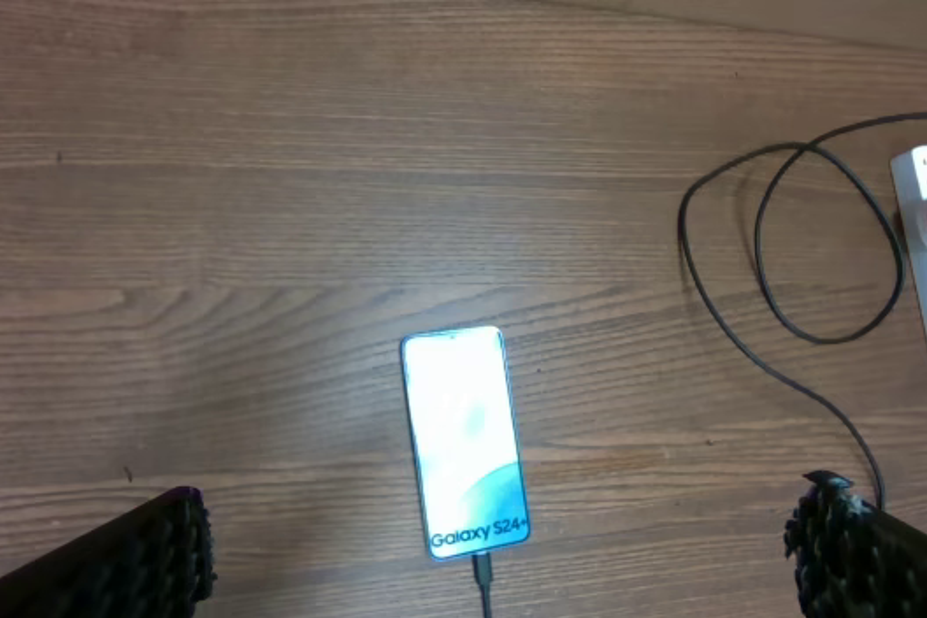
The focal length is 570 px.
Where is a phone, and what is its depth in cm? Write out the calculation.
Location: (455, 366)
Opposite edges: (449, 330), (480, 550)
Size in pixels = √((480 - 449)² + (550 - 330)²) = 222 px
Actual size ≈ 15.8 cm
Depth = focal length × actual size / size in pixels = 570 × 15.8 / 222 = 40.6 cm
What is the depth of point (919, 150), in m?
0.55
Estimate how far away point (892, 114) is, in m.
0.58
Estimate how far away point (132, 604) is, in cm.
8.0
